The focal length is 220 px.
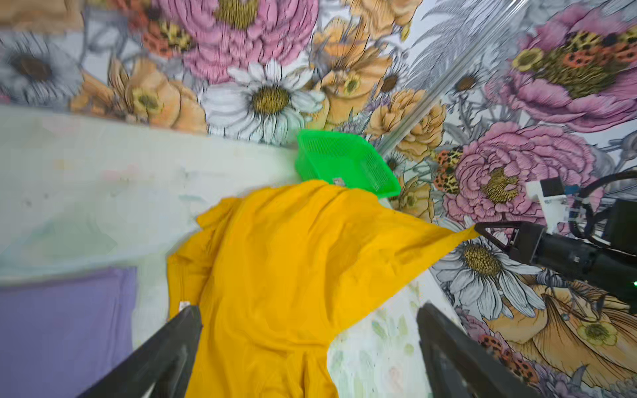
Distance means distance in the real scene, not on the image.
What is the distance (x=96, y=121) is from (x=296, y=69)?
45.7cm

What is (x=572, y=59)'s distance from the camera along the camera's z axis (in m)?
0.570

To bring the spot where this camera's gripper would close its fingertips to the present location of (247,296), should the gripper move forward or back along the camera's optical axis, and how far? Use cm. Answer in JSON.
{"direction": "forward", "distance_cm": 28.9}

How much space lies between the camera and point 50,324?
0.250 meters

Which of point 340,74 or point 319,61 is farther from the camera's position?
point 340,74

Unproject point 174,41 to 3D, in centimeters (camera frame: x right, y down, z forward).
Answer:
(-27.3, -28.3, 45.0)

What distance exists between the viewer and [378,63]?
0.660 metres

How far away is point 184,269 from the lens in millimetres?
385

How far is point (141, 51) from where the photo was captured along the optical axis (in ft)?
1.455

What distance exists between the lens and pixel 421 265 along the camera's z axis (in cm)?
43.0

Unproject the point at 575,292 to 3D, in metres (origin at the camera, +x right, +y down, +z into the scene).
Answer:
(0.662, 0.235, 0.559)

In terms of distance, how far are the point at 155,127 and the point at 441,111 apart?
916mm

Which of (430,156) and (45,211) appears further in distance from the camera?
(430,156)

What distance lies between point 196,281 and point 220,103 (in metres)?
0.411

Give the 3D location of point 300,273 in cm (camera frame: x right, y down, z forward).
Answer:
(-2.1, 15.5, 45.2)

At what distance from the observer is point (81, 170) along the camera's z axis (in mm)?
398

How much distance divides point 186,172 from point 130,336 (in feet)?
0.993

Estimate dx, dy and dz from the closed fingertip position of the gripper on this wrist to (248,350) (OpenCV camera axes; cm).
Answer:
(-9.6, 18.4, 25.9)

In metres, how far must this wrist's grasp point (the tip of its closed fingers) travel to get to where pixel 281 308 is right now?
0.346

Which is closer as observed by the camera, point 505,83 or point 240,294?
point 240,294

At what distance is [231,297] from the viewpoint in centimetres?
37.3

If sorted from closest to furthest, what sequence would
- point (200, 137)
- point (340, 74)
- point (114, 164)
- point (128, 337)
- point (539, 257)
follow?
point (128, 337), point (539, 257), point (114, 164), point (200, 137), point (340, 74)

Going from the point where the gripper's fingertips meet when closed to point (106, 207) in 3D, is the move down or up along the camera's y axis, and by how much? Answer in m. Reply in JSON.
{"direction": "up", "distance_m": 0.025}

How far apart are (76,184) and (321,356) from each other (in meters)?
0.508

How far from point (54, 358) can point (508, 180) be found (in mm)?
982

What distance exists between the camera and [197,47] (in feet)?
1.549

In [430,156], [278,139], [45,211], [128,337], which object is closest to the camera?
[128,337]
